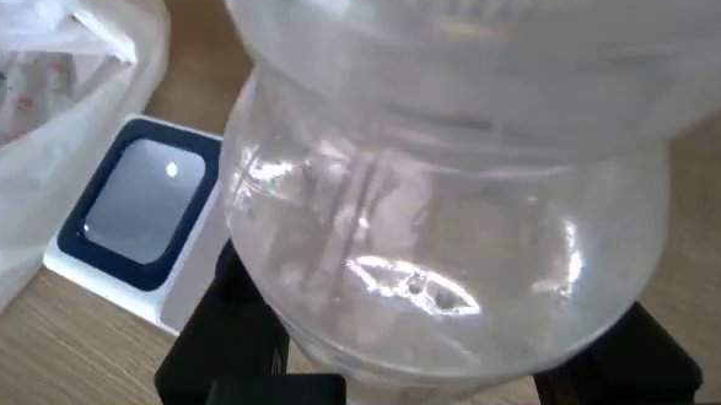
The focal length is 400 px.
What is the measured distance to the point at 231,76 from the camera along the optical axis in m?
0.31

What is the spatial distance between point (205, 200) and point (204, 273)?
3.9 centimetres

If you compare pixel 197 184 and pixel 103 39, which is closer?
pixel 197 184

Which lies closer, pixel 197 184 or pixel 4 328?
pixel 197 184

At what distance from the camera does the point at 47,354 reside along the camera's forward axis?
24.6 cm

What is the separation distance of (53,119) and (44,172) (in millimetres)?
31

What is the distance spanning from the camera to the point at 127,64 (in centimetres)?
25.2

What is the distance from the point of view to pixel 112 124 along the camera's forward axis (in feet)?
0.81

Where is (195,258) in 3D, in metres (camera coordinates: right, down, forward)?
(-0.084, 0.028, 0.205)

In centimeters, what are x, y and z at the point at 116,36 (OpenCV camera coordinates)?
(-15.9, -10.8, 26.0)

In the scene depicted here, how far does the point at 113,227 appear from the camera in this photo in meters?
0.21

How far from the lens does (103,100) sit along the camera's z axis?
0.791ft

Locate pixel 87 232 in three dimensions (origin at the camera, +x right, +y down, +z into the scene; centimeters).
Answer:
(-14.5, 1.6, 21.3)

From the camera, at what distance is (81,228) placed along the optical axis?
214 mm

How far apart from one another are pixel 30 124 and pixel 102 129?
48 mm

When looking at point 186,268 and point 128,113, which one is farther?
point 128,113

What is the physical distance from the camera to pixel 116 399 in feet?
0.74

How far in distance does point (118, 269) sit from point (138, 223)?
25 mm

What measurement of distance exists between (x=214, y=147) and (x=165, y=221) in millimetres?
46

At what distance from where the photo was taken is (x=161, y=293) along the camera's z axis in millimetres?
194

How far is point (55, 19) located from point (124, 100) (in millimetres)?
84
